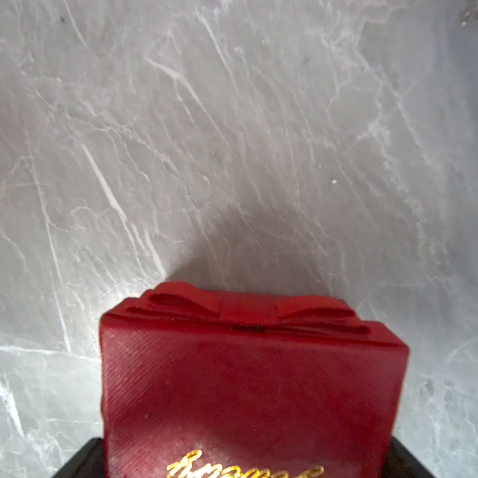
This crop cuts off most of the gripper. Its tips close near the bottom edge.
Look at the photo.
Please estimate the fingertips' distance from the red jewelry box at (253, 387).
Around 26 millimetres
